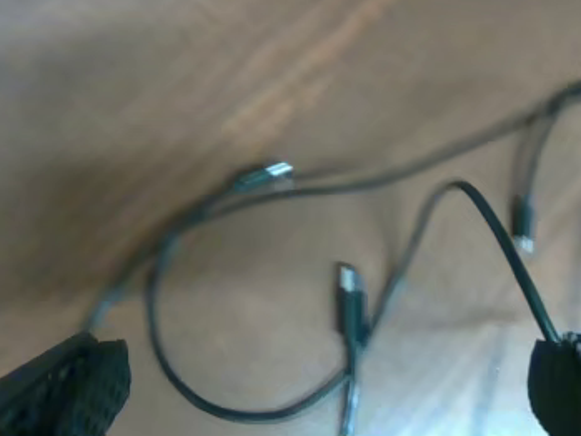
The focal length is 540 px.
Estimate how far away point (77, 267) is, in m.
0.31
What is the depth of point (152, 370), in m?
0.30
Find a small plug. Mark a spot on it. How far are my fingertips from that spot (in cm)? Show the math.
Where the fingertips would meet: at (326, 367), depth ~ 9.5 cm
Small plug: at (521, 208), depth ~ 34.3 cm
Forward = object depth - fingertip depth = 34.3 - 9.5 = 24.8 cm
Right of the fingertips ~ 12.2 cm
Down from the fingertips ~ -1.3 cm
Total distance = sqrt(forward**2 + right**2 + down**2) = sqrt(24.8**2 + 12.2**2 + (-1.3)**2) = 27.7 cm
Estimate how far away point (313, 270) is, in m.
0.32
